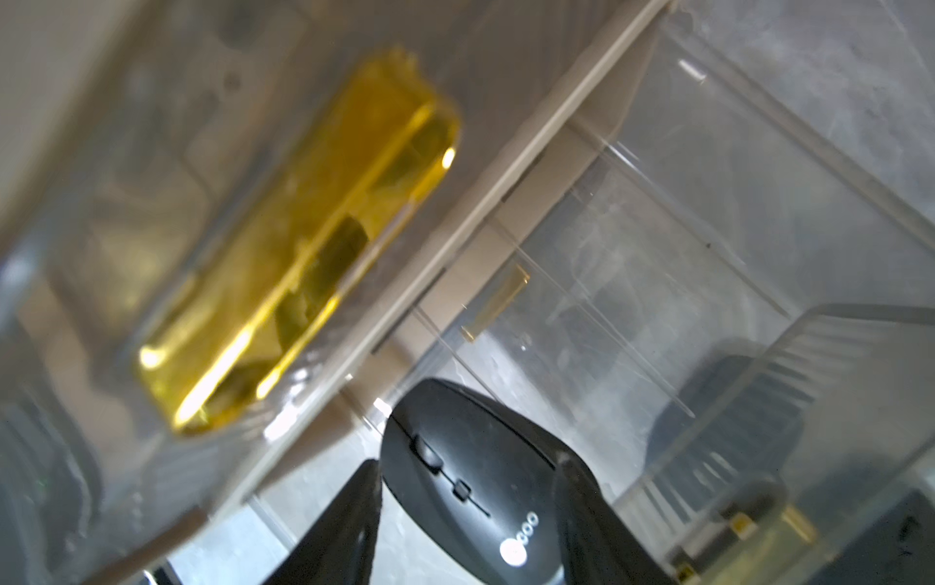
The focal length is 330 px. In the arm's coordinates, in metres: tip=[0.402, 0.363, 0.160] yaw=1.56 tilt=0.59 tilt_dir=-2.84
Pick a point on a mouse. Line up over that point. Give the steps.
Mouse: at (469, 459)
Spot straight below the gripper: (485, 438)
Gap right in the picture ~ -0.007 m
Gap up in the picture ~ -0.008 m
Picture right, in the arm's axes = (cos(yaw), sin(yaw)) = (cos(1.56), sin(1.56)) = (0.011, 1.000)
Picture up, in the arm's axes = (-sin(yaw), cos(yaw)) = (-1.000, 0.011)
Move = gap right * picture right + gap up * picture up = -0.007 * (0.011, 1.000) + (-0.008) * (-1.000, 0.011) = (0.008, -0.007) m
New position = tip + move = (0.402, 0.363) + (0.008, -0.007) = (0.410, 0.356) m
Distance to move = sqrt(0.008**2 + (-0.007)**2) = 0.011 m
Lined up to begin with (within 0.02 m)? 0.011 < 0.02, so yes
